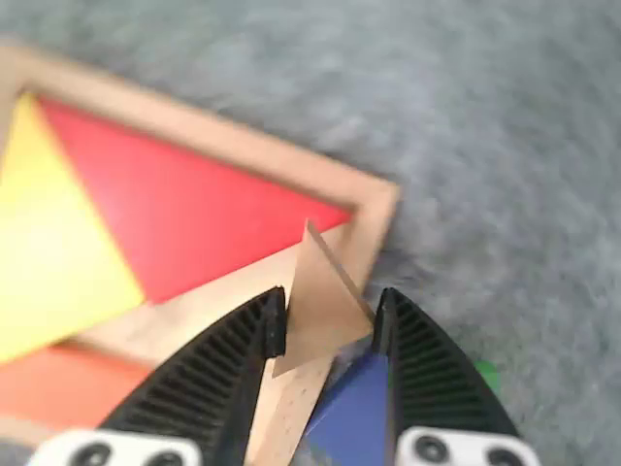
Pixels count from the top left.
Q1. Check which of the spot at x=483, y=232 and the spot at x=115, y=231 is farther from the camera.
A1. The spot at x=483, y=232.

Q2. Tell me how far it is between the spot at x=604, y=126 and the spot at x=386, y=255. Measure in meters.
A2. 0.087m.

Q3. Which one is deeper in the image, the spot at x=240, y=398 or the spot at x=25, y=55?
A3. The spot at x=25, y=55.

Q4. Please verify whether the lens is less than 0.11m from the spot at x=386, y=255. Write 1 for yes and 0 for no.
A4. 0

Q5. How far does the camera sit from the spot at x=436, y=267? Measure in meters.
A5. 0.155m.

